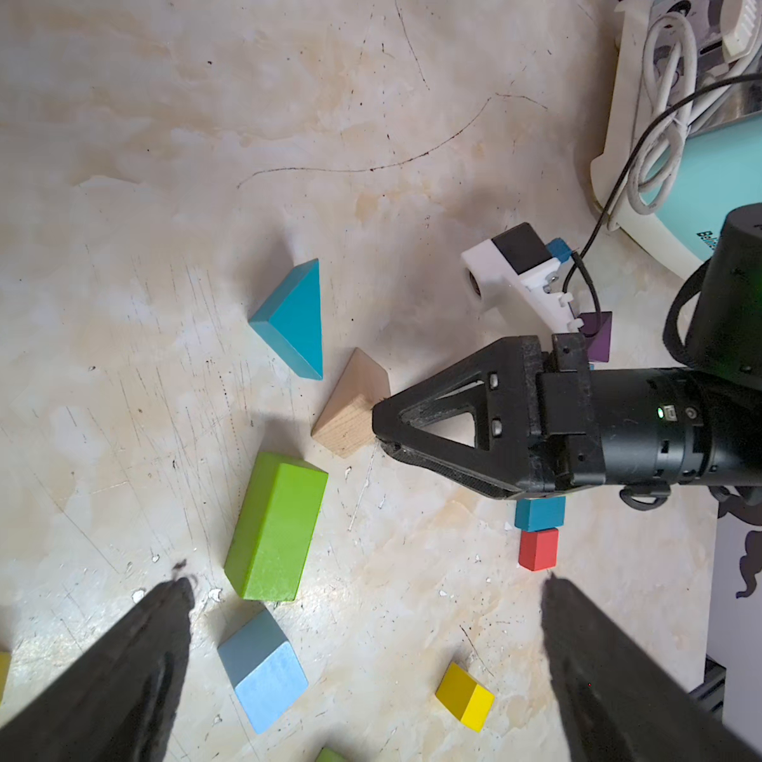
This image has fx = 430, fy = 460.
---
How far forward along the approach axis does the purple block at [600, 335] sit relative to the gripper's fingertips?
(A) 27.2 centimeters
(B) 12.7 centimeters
A

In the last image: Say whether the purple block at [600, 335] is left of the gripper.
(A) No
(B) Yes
A

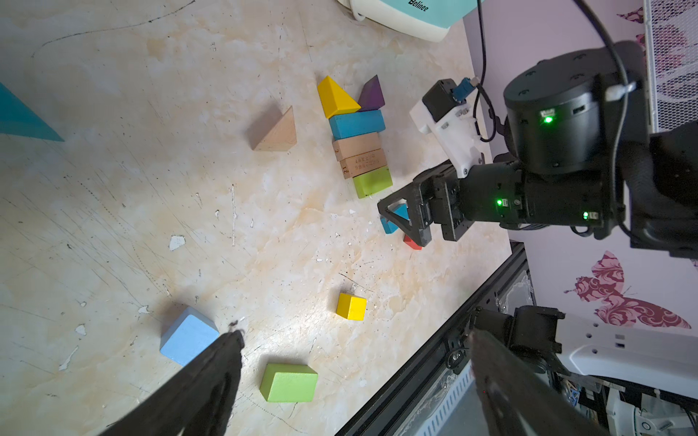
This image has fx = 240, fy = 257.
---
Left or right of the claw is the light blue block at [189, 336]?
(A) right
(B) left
B

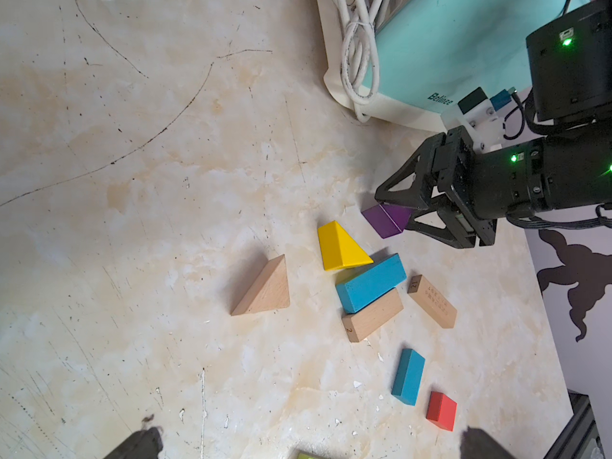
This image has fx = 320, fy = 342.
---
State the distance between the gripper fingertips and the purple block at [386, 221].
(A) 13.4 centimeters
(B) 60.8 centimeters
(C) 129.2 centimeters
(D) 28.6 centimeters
D

